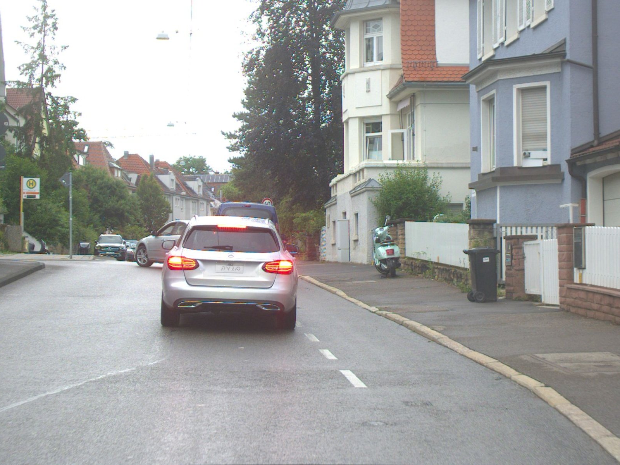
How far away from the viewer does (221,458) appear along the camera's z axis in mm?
8269

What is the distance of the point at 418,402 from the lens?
10787 millimetres

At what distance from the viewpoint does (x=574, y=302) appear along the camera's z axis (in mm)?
19489

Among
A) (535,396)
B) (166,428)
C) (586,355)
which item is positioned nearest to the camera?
(166,428)

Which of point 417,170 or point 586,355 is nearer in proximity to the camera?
point 586,355

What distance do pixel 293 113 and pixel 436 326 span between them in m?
37.5

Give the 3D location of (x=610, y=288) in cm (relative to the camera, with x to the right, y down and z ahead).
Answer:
(403, 75, 1788)

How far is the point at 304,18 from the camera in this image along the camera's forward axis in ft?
174

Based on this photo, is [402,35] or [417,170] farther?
[402,35]

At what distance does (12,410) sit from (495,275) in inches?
527

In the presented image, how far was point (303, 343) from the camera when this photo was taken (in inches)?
617

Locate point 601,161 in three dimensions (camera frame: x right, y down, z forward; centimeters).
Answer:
(556, -134, 2539)

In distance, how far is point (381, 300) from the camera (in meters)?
24.0

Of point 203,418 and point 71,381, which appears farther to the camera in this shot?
point 71,381

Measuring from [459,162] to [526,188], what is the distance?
44.9 feet

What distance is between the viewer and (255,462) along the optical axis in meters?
8.28

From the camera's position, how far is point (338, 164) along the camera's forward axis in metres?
52.1

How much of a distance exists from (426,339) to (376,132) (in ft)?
92.6

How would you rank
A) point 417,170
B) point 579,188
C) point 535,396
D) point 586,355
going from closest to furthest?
point 535,396 → point 586,355 → point 579,188 → point 417,170

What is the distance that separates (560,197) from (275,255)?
38.0ft

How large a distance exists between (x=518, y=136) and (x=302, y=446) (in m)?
19.3

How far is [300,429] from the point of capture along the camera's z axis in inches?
374

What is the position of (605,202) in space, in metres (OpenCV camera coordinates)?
(5.67, -0.58, 25.55)
